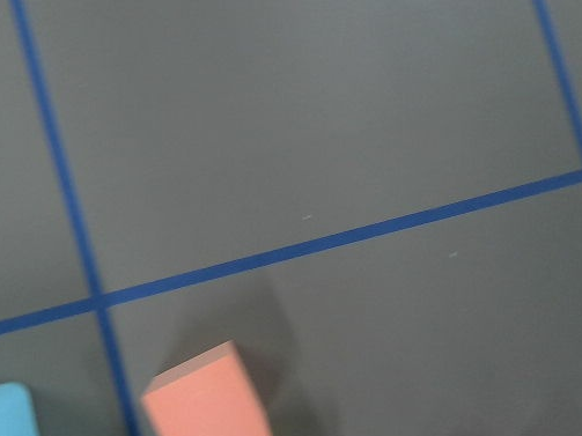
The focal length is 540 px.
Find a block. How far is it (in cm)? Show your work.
Pixel: (204, 409)
Edge pixels: (158, 435), (253, 388)
Apparent size = √((253 - 158)² + (435 - 388)²) = 106 px
Actual size ≈ 6.6 cm
Distance = focal length × actual size / apparent size = 540 × 6.6 / 106 = 33.6 cm
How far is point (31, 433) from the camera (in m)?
0.369
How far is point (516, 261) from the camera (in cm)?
41.6
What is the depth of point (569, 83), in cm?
42.7
